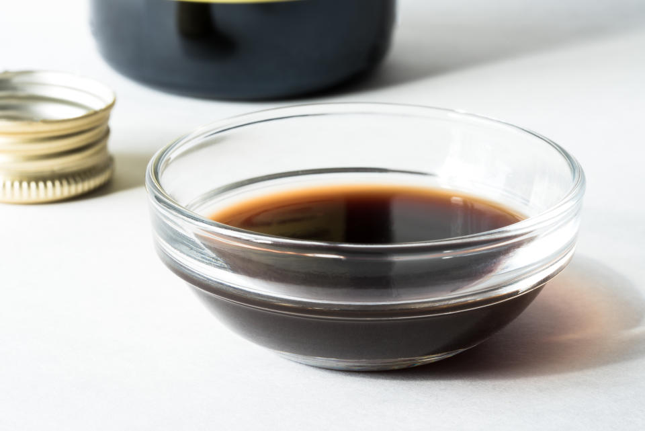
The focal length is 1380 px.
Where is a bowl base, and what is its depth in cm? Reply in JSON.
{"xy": [367, 362], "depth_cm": 24.1}
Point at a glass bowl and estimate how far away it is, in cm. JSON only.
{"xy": [364, 275], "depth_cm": 22.5}
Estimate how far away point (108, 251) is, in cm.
31.6
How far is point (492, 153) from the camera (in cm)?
28.9
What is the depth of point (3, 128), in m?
0.33
